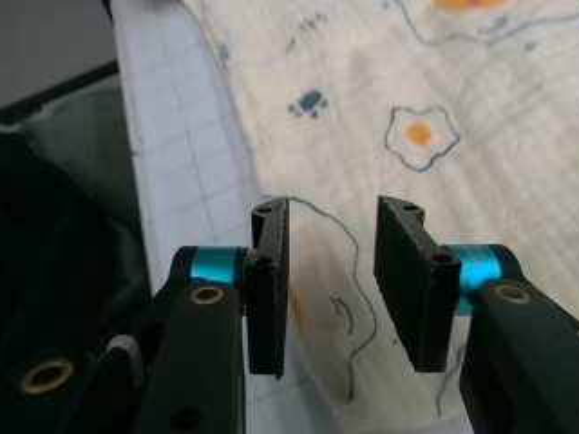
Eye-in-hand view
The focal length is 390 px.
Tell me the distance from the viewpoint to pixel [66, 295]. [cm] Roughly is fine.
22 centimeters.

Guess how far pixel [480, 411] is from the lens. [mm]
64 millimeters.

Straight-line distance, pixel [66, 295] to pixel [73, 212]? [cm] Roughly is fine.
5 centimeters.

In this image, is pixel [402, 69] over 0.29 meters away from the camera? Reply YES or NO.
NO.

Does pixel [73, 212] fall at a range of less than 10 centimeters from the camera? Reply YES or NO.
NO.

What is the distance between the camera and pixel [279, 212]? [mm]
92 millimeters.

